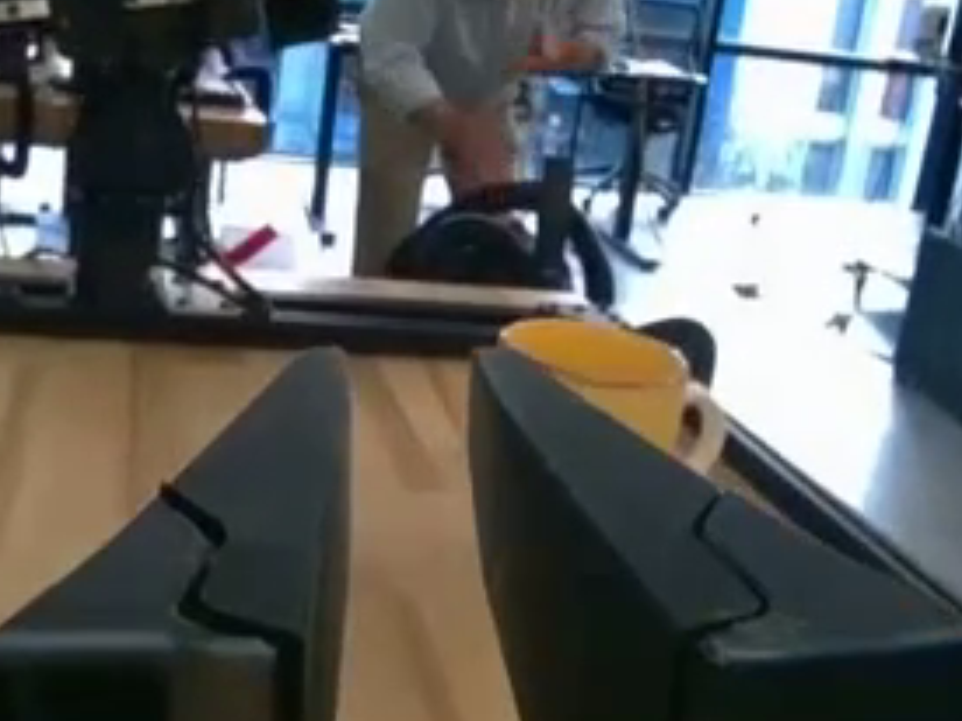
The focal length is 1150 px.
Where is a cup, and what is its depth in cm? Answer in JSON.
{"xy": [669, 414], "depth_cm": 49.8}
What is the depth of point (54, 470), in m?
0.57
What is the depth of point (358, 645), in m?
0.45
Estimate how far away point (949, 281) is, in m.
3.41
